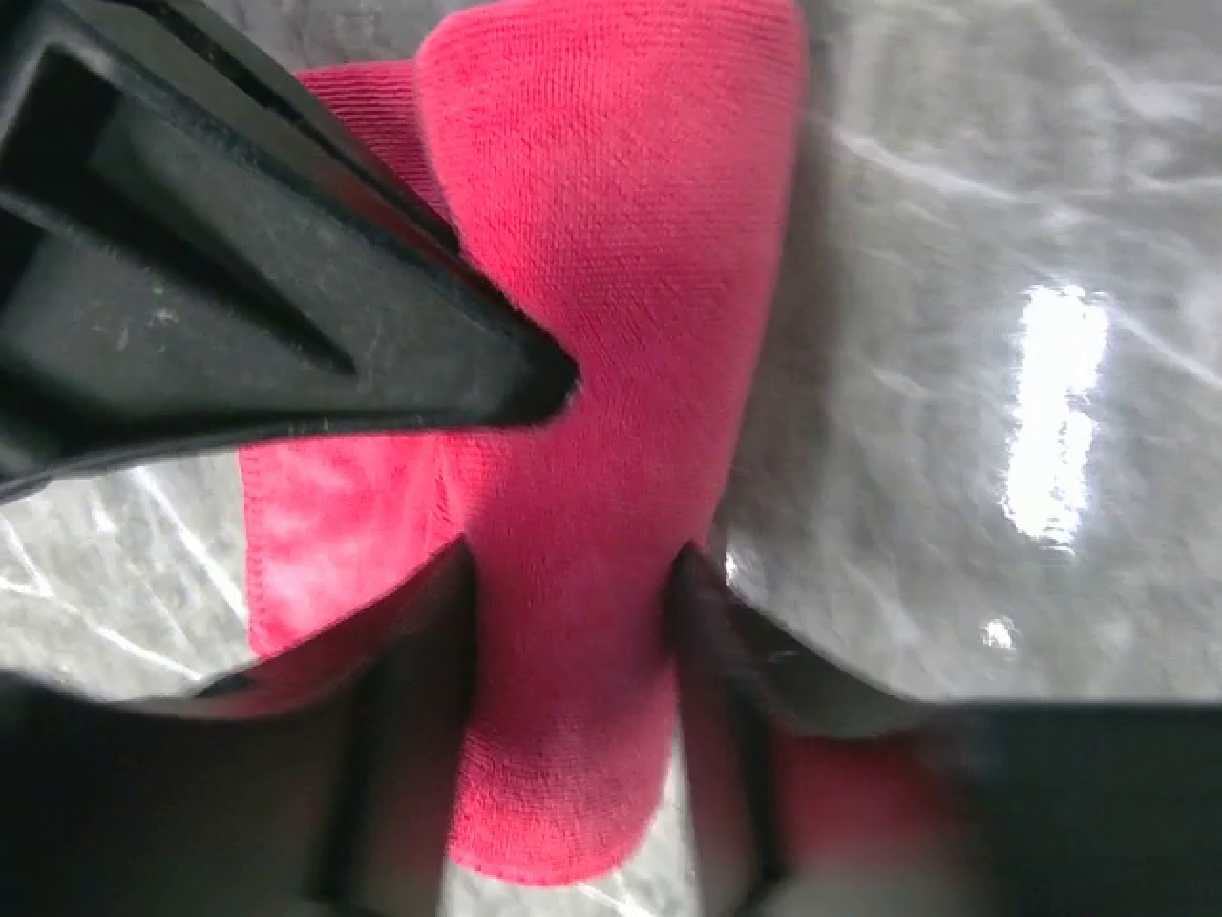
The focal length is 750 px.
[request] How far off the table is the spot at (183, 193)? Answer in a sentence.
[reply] It's 6.9 cm up.
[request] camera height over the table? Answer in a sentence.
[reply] The camera is at 15.2 cm.
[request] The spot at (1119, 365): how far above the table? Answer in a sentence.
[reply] Its height is 0.0 cm.
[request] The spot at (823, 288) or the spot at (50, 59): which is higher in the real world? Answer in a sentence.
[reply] It's the spot at (50, 59).
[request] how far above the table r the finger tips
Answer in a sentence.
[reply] The tips are 2.4 cm up.
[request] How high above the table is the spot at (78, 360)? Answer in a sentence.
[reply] Its height is 7.4 cm.
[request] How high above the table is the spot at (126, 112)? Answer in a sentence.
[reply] Its height is 7.4 cm.
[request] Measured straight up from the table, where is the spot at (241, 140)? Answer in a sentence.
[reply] Its height is 7.2 cm.
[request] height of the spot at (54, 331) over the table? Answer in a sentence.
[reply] It's 7.6 cm up.
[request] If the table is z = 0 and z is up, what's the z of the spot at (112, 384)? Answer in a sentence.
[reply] Its height is 7.2 cm.
